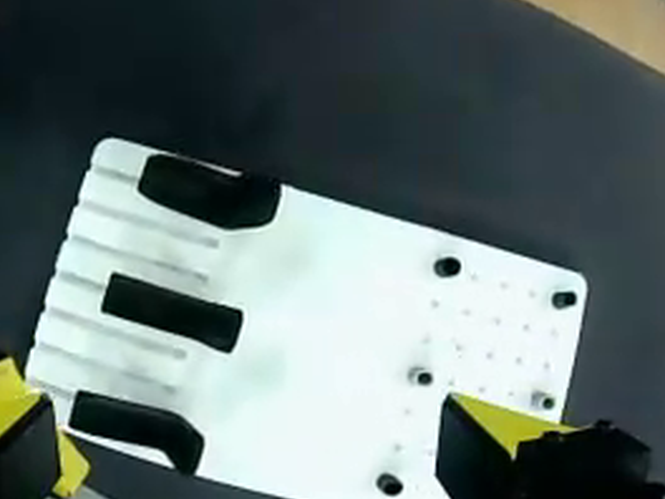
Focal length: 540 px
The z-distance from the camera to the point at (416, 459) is 270mm.
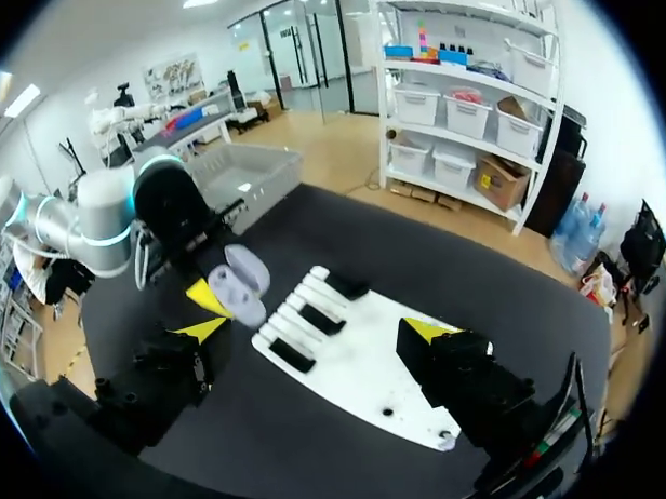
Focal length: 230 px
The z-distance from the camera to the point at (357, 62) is 2538mm.
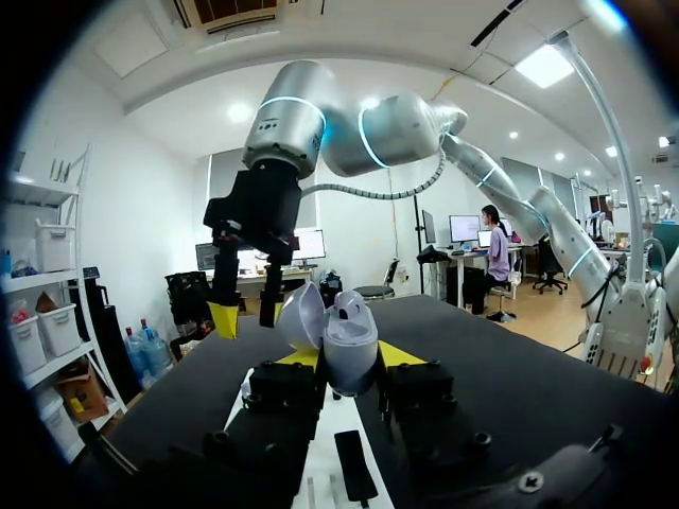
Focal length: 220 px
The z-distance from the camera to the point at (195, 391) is 239mm.
